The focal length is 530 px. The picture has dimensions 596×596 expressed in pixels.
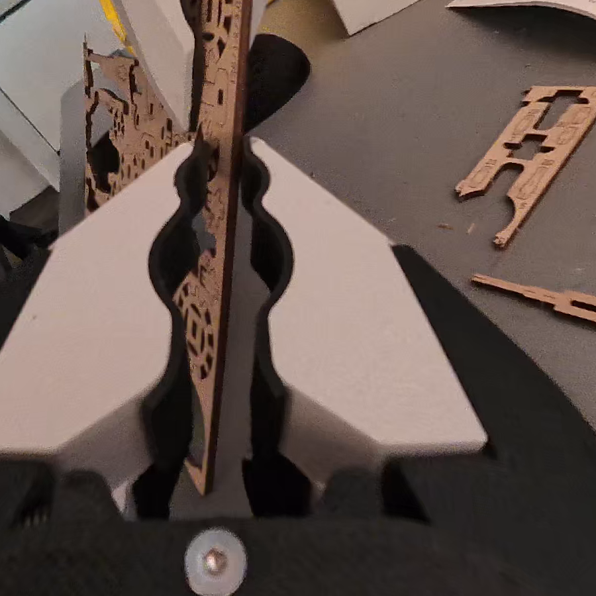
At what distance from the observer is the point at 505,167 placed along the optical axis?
0.212 metres

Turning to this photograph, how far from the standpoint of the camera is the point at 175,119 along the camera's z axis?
0.149 meters

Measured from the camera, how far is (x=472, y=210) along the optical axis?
0.208 m

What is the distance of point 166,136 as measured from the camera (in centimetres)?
16.5

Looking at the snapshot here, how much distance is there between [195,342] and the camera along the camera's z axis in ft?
0.558

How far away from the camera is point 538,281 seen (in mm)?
180

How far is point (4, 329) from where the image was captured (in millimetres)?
77

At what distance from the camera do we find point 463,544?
0.060 m
